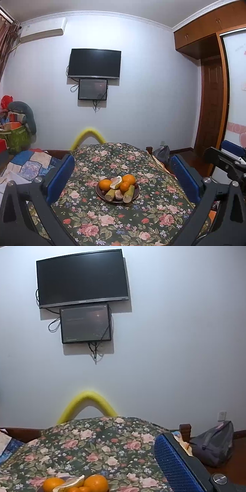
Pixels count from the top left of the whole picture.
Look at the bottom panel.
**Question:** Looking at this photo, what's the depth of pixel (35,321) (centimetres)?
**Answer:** Approximately 162.8 cm.

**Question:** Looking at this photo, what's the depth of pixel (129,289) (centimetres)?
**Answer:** Approximately 161.9 cm.

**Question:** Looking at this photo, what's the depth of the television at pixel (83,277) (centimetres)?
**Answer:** Approximately 152.6 cm.

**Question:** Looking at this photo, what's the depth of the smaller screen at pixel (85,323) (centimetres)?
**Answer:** Approximately 156.5 cm.

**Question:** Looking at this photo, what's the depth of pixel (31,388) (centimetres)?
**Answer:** Approximately 169.5 cm.

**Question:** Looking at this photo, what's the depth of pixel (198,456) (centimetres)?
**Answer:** Approximately 143.9 cm.

